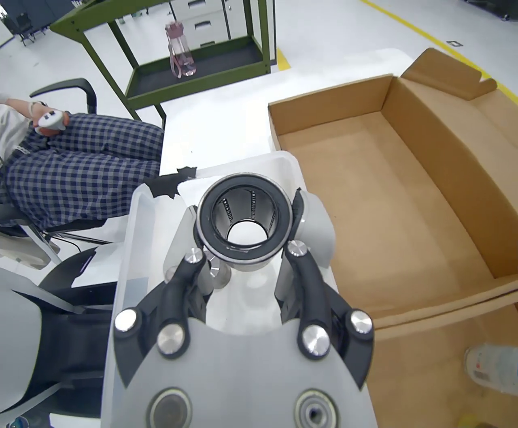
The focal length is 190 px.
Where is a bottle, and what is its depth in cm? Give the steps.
Position in the image: (182, 61)
Endpoints: (169, 52), (188, 46)
Apparent span = sqrt((188 - 169)^2 + (52 - 46)^2) = 20 px
Real span: about 9.0 cm
Distance from the camera = focal length * real span / apparent span = 190 * 9.0 / 20 = 85.5 cm
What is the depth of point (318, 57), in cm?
164.8
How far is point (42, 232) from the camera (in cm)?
54.4
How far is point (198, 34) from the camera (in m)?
1.395
